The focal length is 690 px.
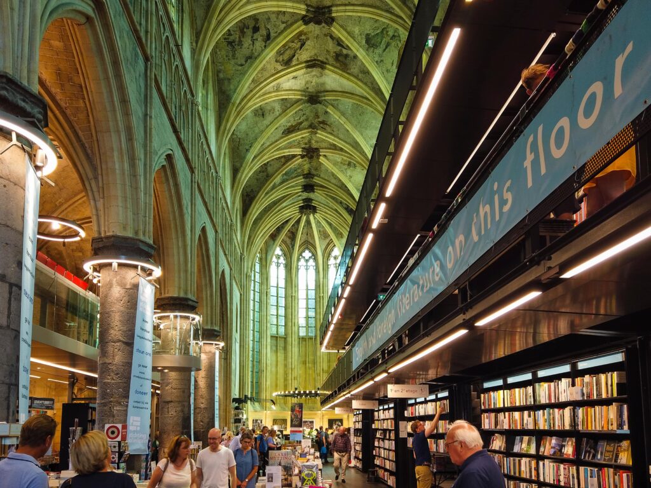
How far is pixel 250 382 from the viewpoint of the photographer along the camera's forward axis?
138 ft

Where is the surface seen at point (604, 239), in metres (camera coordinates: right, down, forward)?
(1.40, -0.02, 3.49)

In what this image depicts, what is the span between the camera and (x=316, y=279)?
156 ft

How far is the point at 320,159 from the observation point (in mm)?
36656

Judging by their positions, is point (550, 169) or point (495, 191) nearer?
point (550, 169)

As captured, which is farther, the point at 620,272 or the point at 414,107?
the point at 414,107

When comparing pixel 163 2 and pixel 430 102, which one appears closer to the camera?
pixel 430 102

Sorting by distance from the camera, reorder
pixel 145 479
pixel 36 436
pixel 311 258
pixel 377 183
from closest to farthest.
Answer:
pixel 36 436
pixel 145 479
pixel 377 183
pixel 311 258

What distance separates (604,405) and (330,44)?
71.2ft

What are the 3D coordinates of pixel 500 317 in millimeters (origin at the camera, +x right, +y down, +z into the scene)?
(1472, 619, 5844)

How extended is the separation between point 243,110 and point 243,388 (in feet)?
54.4

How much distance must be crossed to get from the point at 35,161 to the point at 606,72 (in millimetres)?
5310

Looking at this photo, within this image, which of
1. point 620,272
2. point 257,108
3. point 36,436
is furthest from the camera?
point 257,108

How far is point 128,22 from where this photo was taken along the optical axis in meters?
12.0

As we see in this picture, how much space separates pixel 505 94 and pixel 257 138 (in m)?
23.9

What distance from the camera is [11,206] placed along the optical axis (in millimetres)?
6113

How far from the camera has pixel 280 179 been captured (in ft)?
125

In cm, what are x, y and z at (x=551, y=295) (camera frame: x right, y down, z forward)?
(163, 37, 498)

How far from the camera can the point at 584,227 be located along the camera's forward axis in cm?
357

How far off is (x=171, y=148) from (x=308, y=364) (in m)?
33.4

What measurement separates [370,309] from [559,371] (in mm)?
13130

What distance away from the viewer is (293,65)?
27297 millimetres

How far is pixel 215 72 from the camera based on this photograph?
2566cm
